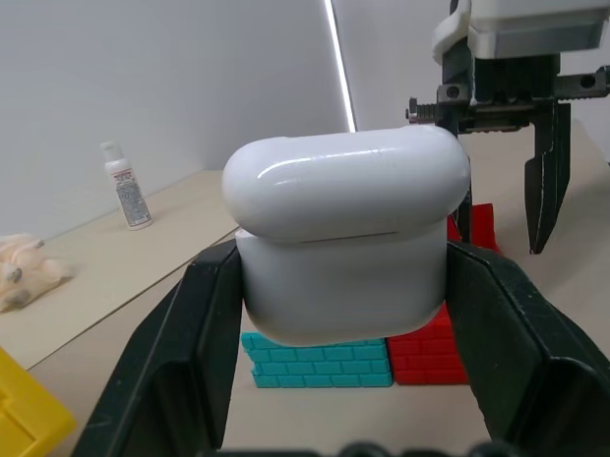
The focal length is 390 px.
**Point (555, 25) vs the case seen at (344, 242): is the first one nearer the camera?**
Nope.

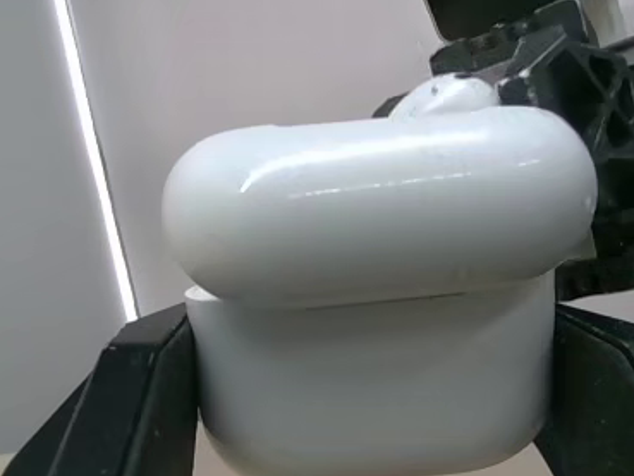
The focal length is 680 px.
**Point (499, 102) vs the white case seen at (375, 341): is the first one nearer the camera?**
Nope.

